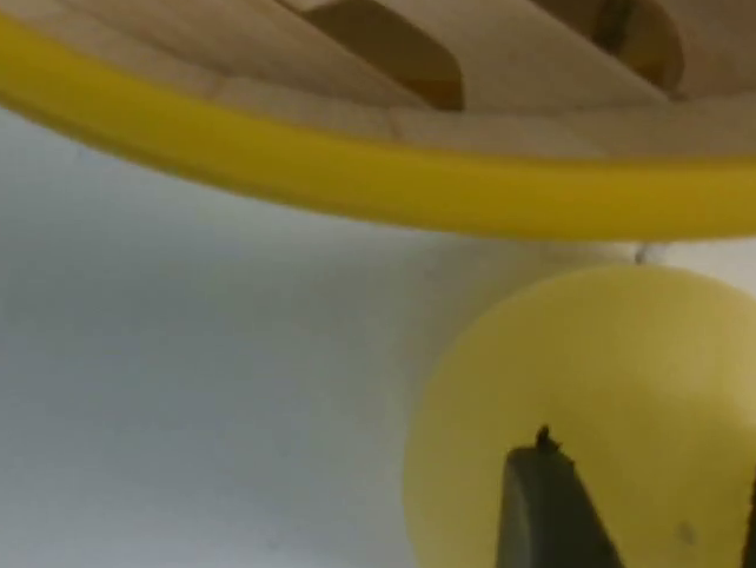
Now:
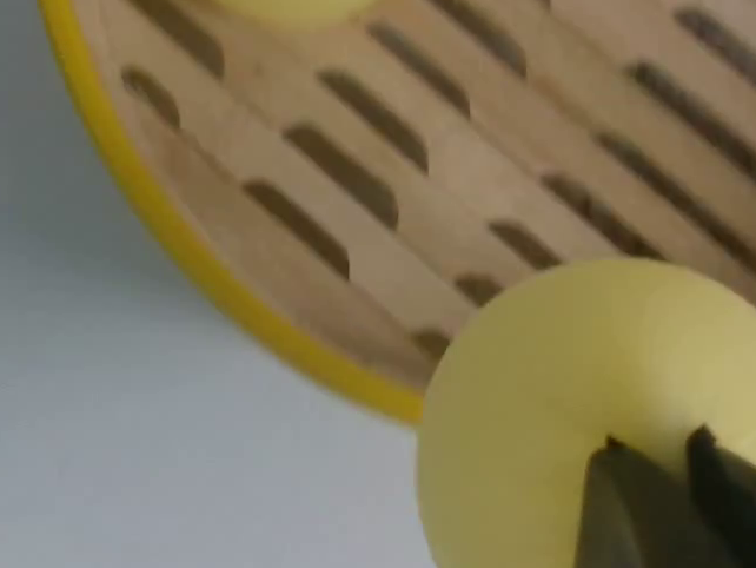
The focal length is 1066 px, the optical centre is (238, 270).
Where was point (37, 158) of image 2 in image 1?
out of view
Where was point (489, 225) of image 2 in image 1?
out of view
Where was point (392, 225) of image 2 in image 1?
out of view
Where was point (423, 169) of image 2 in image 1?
out of view
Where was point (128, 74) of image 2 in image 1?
out of view
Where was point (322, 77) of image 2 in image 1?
out of view
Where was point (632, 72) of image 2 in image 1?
out of view
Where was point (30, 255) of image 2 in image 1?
out of view
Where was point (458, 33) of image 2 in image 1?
out of view
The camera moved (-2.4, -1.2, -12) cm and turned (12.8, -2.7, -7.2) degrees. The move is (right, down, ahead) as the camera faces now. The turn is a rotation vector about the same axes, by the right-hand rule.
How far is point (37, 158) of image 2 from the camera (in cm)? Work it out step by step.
In image 1: out of view, so can't triangulate
Depth by eye ≈ 27.4 cm
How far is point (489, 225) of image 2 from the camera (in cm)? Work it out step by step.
In image 1: out of view, so can't triangulate
Depth by eye ≈ 23.3 cm
